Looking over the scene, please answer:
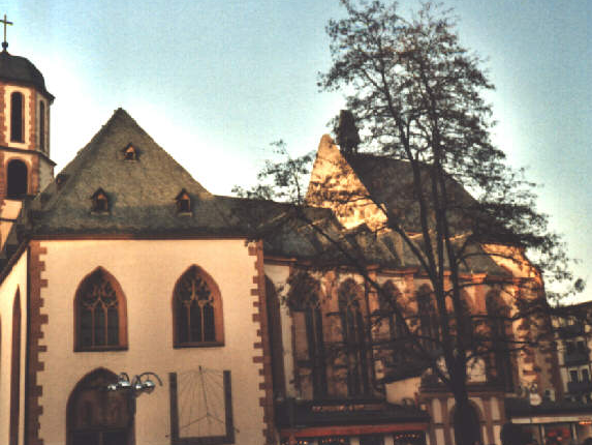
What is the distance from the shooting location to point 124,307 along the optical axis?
13244 millimetres

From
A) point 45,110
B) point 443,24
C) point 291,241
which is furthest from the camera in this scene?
point 291,241

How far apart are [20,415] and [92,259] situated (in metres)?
2.69

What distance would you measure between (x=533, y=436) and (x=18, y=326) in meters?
8.53

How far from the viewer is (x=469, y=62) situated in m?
10.6

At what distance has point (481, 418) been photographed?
655 inches

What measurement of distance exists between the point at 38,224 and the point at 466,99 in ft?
23.0

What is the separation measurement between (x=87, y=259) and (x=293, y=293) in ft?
11.2

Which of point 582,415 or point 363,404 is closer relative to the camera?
point 582,415

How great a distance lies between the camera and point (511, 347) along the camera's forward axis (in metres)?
12.7

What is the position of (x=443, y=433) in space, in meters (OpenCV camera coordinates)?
(2.70, 3.85, 15.40)

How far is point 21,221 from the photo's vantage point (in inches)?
649

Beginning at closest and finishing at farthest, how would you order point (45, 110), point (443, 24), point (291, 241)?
point (443, 24)
point (45, 110)
point (291, 241)

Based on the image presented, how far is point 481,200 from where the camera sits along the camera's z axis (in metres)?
11.4

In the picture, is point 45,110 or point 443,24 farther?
point 45,110

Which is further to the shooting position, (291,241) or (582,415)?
(291,241)

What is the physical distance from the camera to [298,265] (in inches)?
578

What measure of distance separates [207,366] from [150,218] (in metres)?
2.67

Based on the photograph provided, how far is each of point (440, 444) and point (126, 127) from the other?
7.99 metres

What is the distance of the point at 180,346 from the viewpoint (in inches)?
525

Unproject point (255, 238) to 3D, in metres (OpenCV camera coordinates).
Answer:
(-0.62, 0.25, 12.88)

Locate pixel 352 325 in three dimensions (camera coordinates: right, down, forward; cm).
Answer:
(117, 211, 1723)

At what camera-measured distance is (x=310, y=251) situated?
15.0 meters
